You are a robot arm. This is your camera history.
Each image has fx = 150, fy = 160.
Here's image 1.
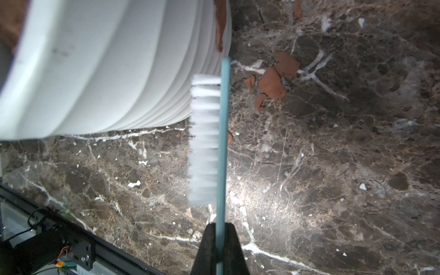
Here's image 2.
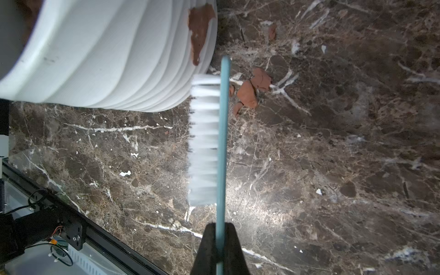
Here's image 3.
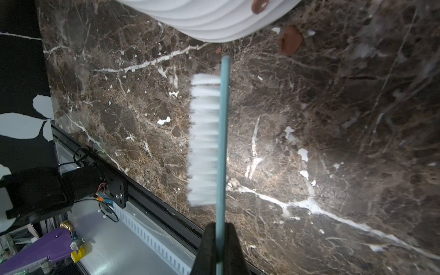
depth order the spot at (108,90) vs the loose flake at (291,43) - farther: the spot at (108,90)
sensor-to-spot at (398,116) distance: 116 millimetres
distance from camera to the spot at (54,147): 520 millimetres
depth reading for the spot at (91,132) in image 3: 363 millimetres
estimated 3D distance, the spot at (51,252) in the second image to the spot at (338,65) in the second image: 720 millimetres
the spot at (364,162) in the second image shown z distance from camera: 174 millimetres
